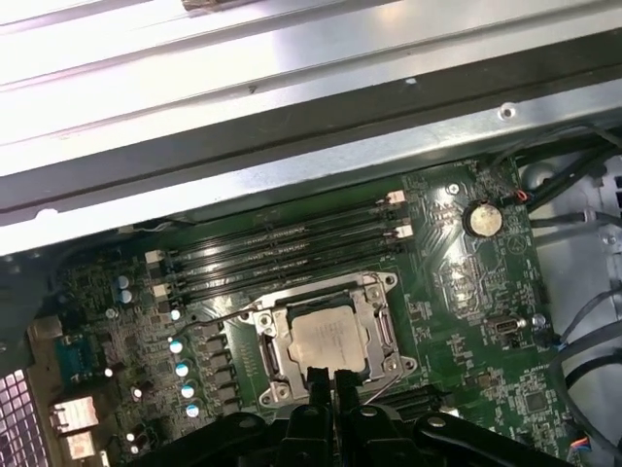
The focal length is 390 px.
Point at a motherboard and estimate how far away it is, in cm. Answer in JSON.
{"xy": [400, 281], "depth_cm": 24.7}
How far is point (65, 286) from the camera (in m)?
0.24
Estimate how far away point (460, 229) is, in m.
0.25
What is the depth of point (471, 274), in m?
0.25
